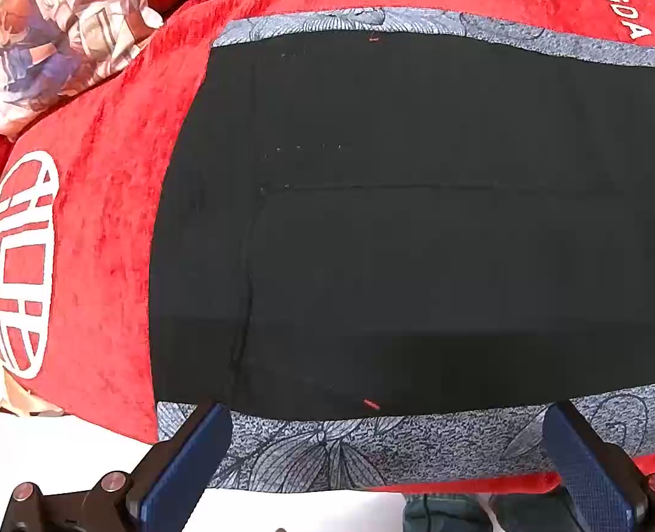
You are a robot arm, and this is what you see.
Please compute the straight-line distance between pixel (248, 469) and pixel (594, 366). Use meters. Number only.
0.180
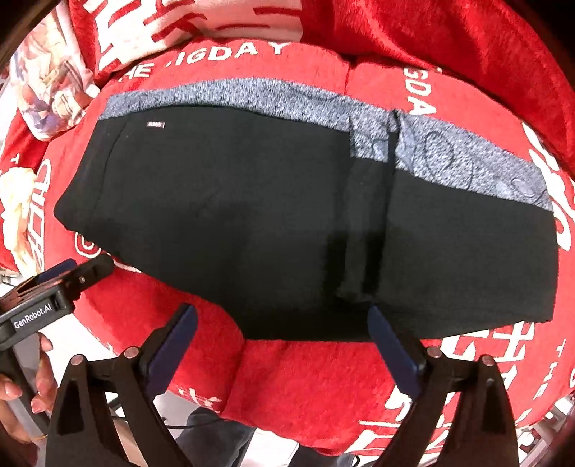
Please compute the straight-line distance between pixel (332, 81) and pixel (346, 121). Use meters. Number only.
0.083
